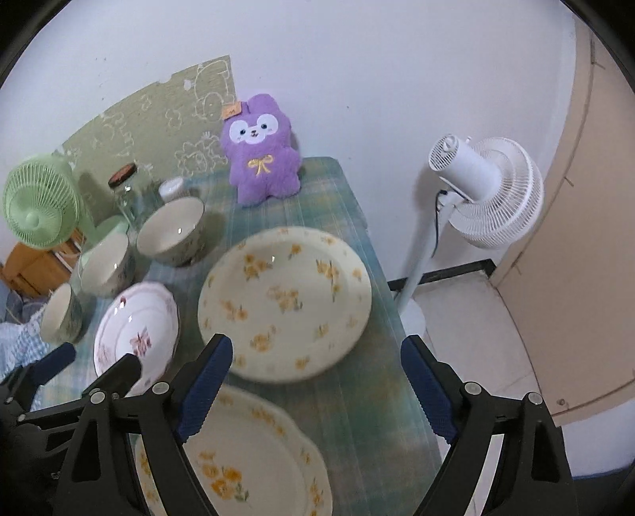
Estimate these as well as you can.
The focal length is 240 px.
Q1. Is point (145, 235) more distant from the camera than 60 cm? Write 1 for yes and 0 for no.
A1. 0

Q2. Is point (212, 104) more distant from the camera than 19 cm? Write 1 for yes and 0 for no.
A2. 1

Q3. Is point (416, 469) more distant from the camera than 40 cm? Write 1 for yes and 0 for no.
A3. 0

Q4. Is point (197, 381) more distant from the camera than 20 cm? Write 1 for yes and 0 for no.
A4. 0

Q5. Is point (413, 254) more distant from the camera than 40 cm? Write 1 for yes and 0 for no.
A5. 1

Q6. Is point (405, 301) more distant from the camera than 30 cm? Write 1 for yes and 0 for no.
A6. 1

